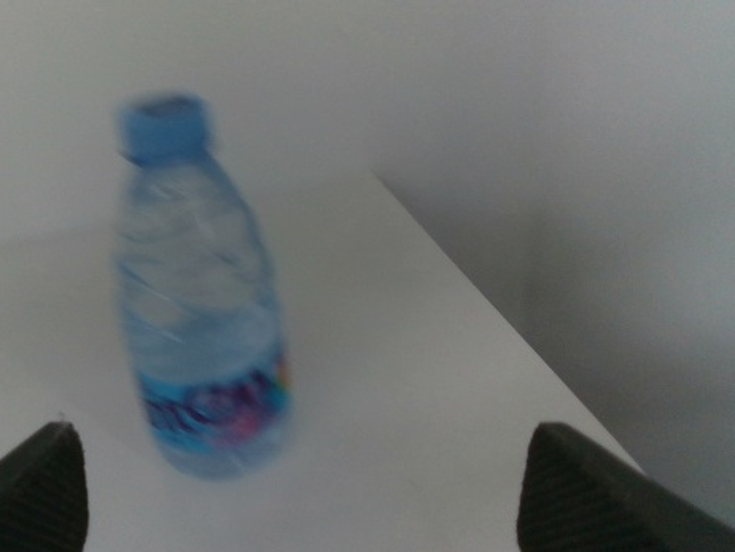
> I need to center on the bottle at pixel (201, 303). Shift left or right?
Left
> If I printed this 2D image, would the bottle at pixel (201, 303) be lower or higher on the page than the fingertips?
Higher
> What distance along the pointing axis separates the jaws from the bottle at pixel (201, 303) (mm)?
~151 mm
